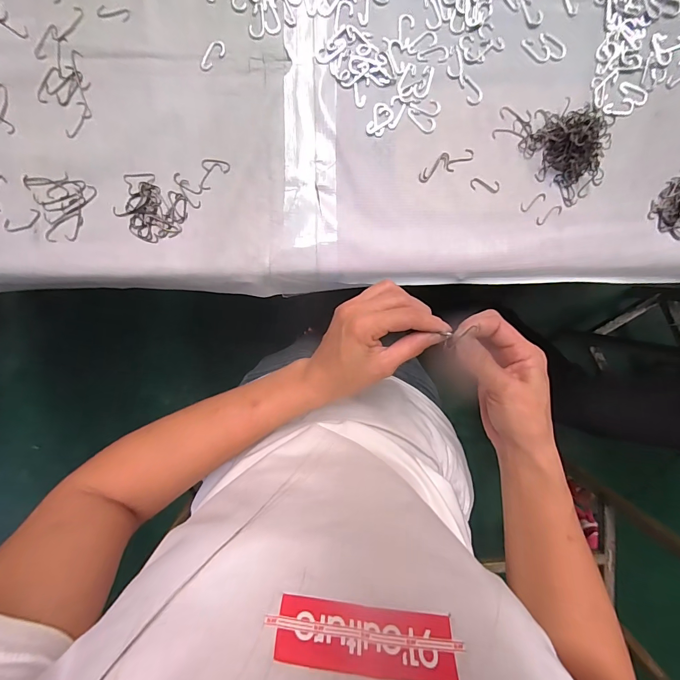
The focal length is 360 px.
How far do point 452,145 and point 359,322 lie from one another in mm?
290

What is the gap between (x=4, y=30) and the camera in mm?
408

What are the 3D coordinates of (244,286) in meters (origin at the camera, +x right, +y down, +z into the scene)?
(-0.124, -0.070, 0.475)

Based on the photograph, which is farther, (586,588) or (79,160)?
(79,160)

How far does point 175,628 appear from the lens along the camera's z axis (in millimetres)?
148

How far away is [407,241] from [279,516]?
34.7 cm

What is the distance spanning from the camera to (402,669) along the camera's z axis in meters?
0.16

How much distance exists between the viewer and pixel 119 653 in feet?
0.46

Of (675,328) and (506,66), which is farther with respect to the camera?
(675,328)

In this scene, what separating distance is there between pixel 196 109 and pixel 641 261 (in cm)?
57.8

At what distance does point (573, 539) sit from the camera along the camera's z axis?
285mm

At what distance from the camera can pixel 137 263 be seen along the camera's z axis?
445 millimetres

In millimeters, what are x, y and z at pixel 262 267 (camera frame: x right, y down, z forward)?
(-95, -89, 446)

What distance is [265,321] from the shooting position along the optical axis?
4.626ft

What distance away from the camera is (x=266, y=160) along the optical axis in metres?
0.43

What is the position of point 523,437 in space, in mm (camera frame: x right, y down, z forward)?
(140, 75, 278)

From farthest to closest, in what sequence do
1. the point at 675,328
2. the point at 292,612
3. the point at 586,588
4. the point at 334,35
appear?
the point at 675,328, the point at 334,35, the point at 586,588, the point at 292,612

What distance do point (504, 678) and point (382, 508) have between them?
0.09 m

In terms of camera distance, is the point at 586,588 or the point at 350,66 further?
the point at 350,66

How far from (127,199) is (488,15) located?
47.1 cm

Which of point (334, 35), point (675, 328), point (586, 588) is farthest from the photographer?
point (675, 328)

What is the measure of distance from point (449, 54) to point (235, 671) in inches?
22.26

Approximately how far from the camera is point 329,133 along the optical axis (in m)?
0.43
